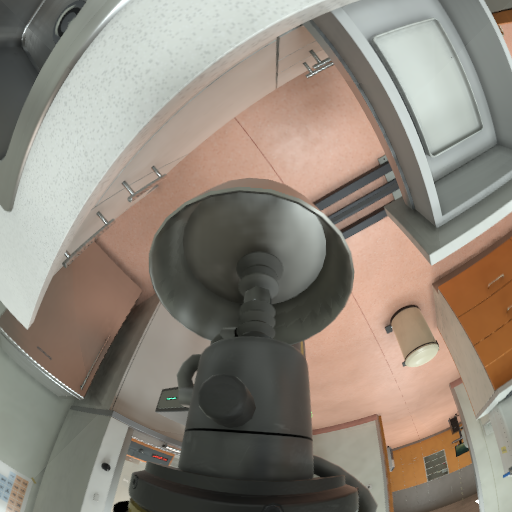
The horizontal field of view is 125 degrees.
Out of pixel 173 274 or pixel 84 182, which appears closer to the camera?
pixel 173 274

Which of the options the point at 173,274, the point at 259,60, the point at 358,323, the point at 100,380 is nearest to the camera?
the point at 173,274

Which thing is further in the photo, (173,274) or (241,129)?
(241,129)

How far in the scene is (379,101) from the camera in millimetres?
175

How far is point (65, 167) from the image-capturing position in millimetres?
143

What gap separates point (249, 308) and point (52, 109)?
0.221 m

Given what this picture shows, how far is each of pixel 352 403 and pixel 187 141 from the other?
10.184 ft

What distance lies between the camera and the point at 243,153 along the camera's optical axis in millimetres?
947

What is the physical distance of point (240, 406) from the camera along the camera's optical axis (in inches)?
1.67

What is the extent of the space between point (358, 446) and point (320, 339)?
2.535m

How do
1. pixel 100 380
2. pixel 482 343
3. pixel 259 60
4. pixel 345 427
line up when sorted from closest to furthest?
pixel 259 60
pixel 482 343
pixel 100 380
pixel 345 427

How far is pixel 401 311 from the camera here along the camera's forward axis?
136.1 cm

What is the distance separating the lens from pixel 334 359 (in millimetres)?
1744

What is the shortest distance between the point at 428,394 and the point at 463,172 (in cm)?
376.4

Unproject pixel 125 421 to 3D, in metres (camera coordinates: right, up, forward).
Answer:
(-0.537, -0.682, 0.687)

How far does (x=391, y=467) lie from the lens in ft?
13.525

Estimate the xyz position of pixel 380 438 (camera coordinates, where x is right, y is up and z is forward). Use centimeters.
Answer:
(177.9, -260.8, 228.4)

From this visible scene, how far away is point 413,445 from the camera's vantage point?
498.3 centimetres

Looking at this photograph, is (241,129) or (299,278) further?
(241,129)

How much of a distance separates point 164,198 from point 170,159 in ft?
1.717

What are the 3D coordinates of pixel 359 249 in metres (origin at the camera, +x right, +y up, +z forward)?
(0.551, 0.035, 1.162)

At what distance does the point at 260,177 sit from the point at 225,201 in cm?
95.5

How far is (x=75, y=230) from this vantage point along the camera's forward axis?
20.2 centimetres
